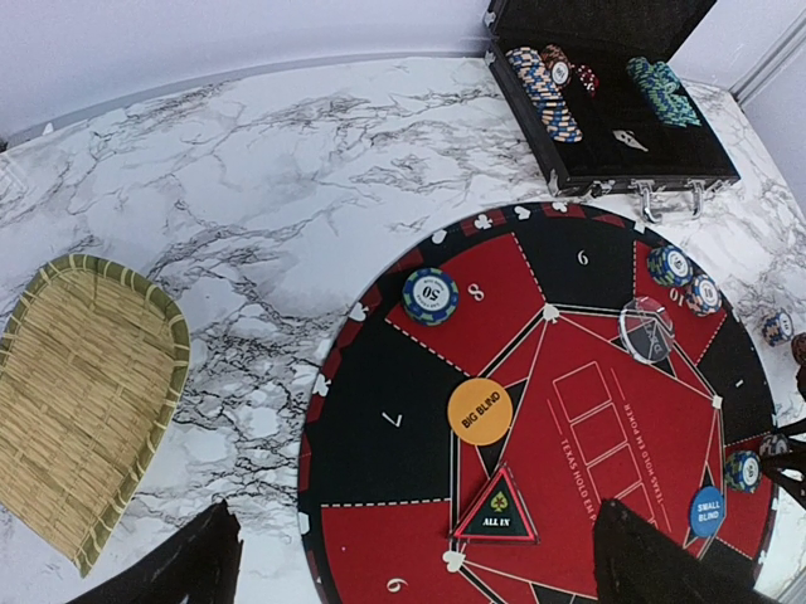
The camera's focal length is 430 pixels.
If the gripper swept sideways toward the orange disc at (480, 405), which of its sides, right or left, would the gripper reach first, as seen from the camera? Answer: left
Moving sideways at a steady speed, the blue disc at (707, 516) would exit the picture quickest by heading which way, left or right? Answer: right
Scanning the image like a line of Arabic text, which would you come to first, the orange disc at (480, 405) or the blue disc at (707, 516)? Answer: the blue disc
